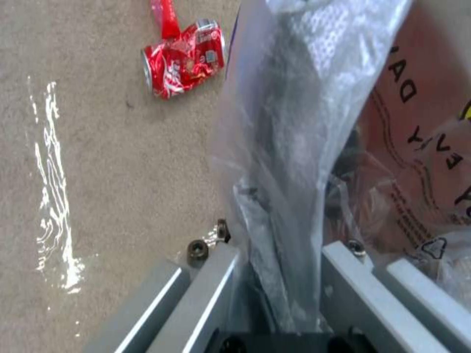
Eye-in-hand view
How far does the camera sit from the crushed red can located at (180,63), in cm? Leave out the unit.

37.8

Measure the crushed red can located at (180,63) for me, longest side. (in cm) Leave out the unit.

13.4

